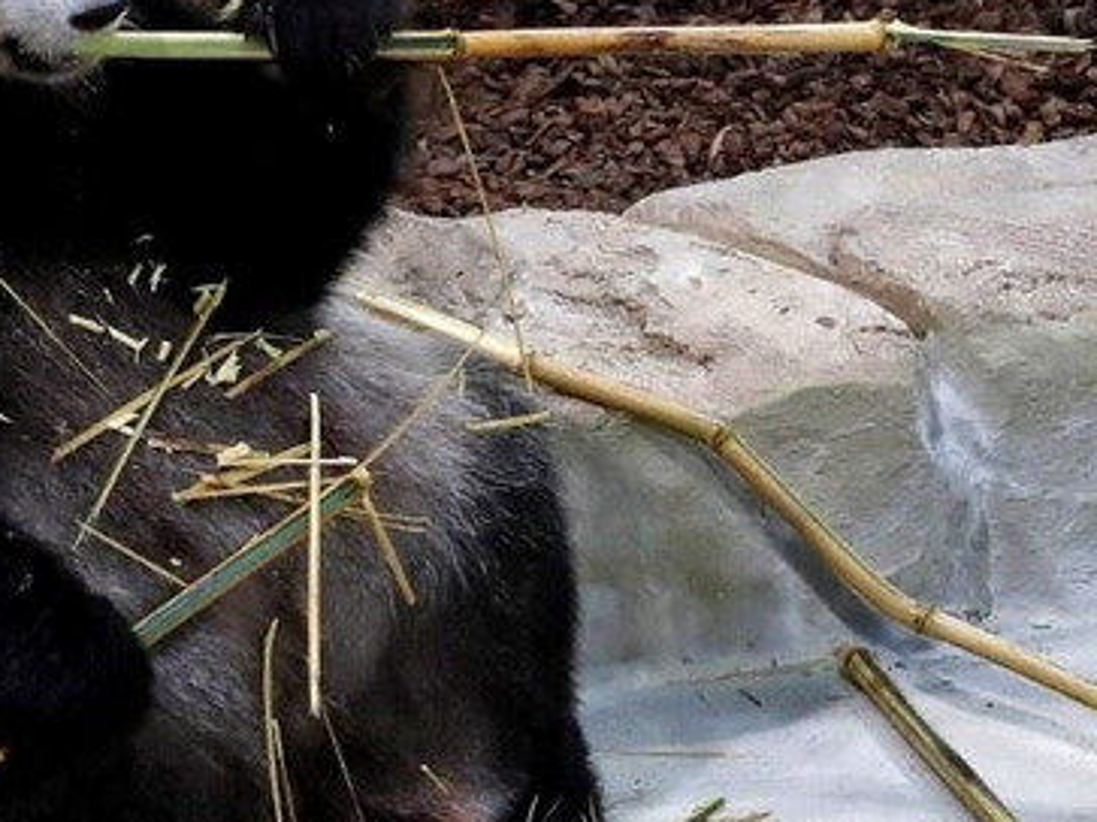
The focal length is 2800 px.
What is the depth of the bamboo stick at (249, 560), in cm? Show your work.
Edge pixels: (138, 638), (365, 475)
Real span ≈ 37.4 cm
Span in the image = sqrt((365 - 138)^2 + (638 - 475)^2) = 279 px
Distance = focal length * real span / span in the image = 2800 * 37.4 / 279 = 375.3 cm
